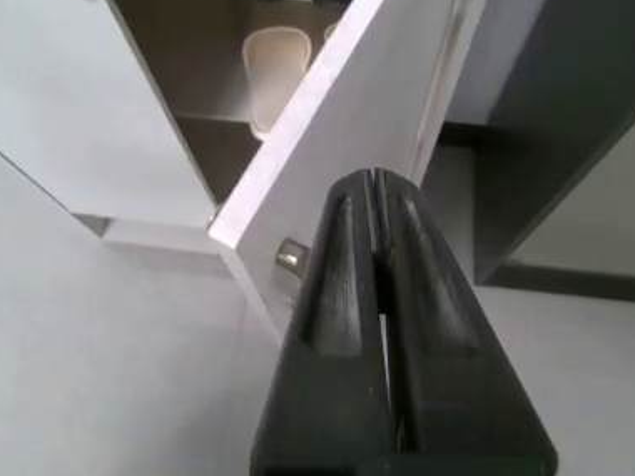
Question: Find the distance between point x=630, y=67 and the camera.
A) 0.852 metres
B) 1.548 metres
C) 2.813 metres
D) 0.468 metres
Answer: D) 0.468 metres

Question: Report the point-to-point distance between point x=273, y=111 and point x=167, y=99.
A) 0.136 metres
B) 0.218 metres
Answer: A) 0.136 metres

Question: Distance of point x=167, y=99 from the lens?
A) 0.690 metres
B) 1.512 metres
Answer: A) 0.690 metres

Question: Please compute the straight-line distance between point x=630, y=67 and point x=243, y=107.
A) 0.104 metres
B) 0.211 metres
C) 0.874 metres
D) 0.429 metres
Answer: D) 0.429 metres

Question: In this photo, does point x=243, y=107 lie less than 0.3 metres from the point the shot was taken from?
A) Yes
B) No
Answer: B) No

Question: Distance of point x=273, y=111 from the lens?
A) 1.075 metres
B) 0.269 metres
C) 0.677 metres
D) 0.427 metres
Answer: C) 0.677 metres

